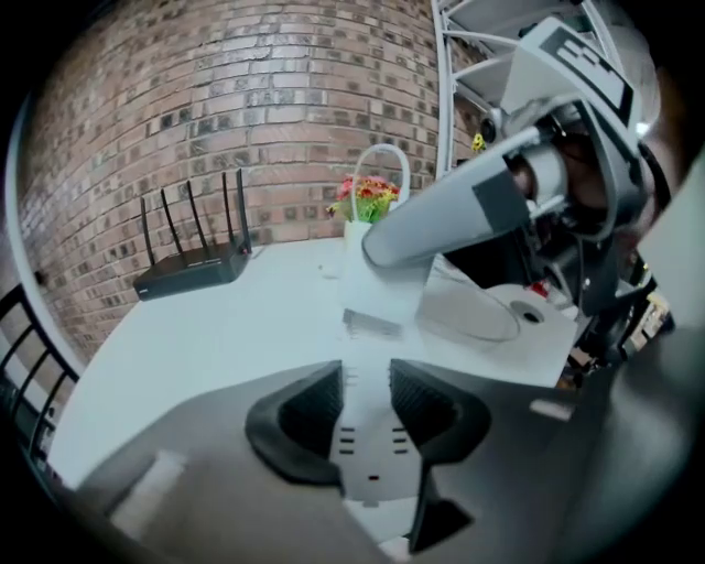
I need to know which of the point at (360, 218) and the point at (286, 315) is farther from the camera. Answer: the point at (360, 218)
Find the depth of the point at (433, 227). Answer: 6.5 cm
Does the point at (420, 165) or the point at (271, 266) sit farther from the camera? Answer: the point at (420, 165)
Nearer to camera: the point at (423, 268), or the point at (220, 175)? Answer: the point at (423, 268)
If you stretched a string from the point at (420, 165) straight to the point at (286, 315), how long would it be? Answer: 66.5 cm
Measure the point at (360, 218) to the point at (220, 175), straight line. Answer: 42.8 cm
